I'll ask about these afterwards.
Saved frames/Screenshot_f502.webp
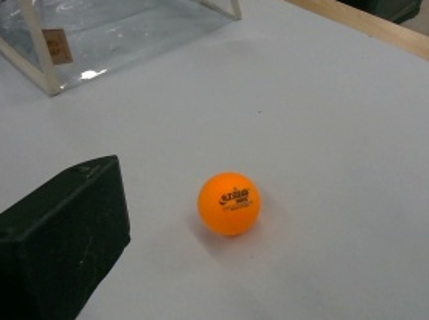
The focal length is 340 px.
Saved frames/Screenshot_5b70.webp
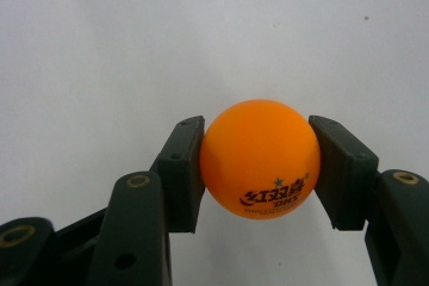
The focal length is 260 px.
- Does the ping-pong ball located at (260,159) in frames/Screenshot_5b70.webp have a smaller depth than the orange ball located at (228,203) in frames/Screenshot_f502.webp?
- Yes
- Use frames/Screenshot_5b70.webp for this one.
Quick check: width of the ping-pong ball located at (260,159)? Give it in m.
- Approx. 0.041 m
